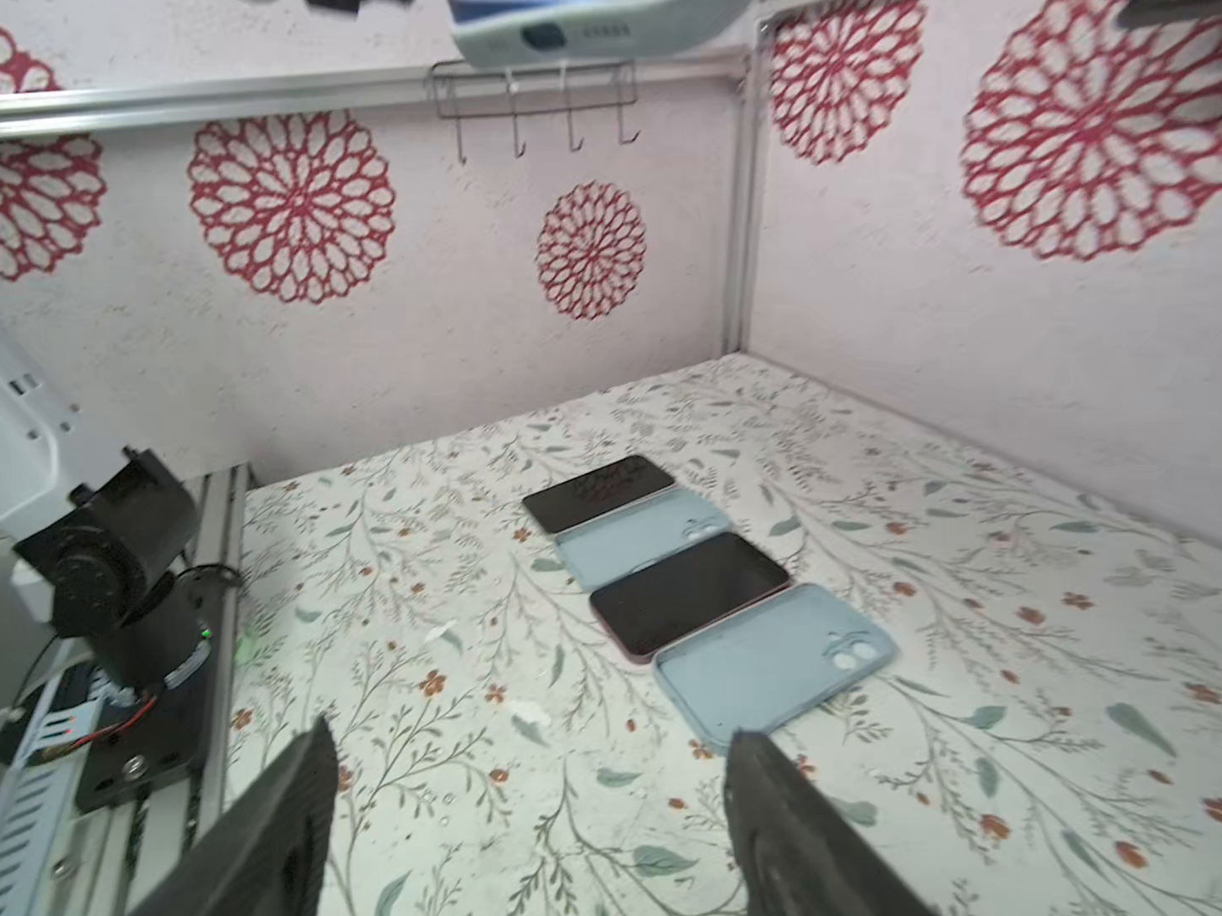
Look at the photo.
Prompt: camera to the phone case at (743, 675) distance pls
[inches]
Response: 14.5

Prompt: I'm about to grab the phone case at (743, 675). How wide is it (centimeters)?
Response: 7.8

